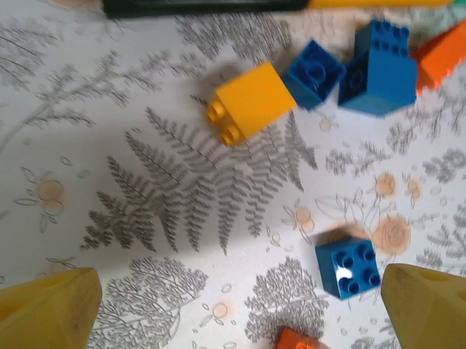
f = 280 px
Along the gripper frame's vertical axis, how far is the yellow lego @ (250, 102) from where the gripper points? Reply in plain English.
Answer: The gripper should go 39 millimeters up.
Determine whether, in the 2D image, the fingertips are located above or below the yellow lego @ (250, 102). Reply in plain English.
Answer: In the 2D image, the fingertips are below the yellow lego @ (250, 102).
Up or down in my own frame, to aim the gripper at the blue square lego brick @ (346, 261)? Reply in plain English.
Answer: It's down in the gripper's frame.
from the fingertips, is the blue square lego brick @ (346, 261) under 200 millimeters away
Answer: yep
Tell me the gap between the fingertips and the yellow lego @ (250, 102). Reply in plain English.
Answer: Distance is 99 millimeters.
